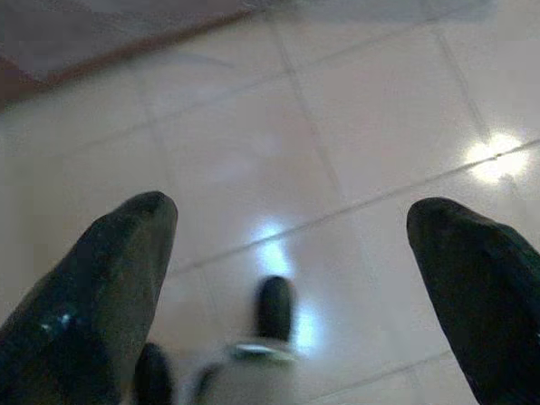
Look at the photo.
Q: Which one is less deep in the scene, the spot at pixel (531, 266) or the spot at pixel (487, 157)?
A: spot at pixel (531, 266)
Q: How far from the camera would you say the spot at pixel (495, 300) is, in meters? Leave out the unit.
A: 0.068
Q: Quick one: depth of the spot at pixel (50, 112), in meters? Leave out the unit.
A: 0.815
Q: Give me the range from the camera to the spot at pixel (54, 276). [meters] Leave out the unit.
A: 0.062
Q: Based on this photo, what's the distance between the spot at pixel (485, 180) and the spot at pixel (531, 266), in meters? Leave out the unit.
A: 0.700
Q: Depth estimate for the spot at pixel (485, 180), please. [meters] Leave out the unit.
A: 0.670
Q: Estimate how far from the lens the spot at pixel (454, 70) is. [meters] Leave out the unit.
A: 0.709
